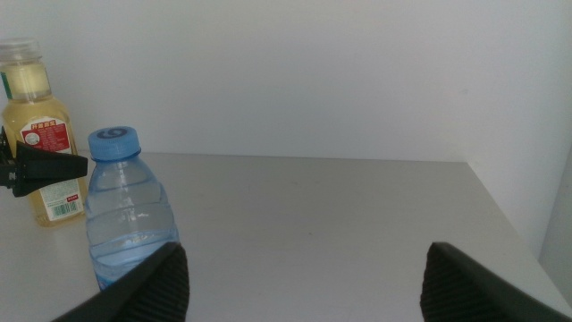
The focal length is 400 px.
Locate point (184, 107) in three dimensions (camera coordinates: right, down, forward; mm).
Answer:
(-152, -88, 641)

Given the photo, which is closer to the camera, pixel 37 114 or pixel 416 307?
pixel 416 307

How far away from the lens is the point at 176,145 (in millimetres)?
670

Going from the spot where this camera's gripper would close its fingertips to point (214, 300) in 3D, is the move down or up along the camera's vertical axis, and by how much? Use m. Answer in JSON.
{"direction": "down", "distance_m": 0.090}

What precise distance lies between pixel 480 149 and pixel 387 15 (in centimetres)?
25.5

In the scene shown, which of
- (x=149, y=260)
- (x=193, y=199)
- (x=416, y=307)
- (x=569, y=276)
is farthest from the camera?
(x=569, y=276)

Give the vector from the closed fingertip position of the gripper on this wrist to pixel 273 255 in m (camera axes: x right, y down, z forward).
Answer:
(-0.014, 0.064, 0.302)

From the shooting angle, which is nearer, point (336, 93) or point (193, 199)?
point (193, 199)

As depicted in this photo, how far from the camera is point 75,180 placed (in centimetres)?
47.0

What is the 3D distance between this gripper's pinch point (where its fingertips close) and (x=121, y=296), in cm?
5.3

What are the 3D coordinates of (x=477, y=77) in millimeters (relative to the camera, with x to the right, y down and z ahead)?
(285, -124, 585)

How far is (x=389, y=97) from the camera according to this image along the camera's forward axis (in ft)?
1.998

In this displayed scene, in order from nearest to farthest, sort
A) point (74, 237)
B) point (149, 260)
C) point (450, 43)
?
point (149, 260) → point (74, 237) → point (450, 43)

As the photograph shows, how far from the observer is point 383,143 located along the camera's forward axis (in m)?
0.641

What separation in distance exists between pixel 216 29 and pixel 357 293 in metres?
0.415

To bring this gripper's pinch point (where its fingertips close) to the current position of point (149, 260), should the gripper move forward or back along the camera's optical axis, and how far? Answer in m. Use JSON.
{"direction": "back", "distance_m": 0.017}

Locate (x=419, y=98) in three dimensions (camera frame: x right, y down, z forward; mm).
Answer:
(209, -96, 606)

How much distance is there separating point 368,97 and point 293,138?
0.132 m

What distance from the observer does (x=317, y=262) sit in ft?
1.342

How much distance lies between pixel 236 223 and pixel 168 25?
0.314 metres

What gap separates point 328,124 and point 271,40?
0.155 m

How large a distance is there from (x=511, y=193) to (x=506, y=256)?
284mm

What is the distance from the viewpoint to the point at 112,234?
0.955ft

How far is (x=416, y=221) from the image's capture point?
0.483m

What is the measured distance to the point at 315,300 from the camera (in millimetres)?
358

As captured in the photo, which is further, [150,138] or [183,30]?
[150,138]

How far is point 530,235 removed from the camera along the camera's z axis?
686mm
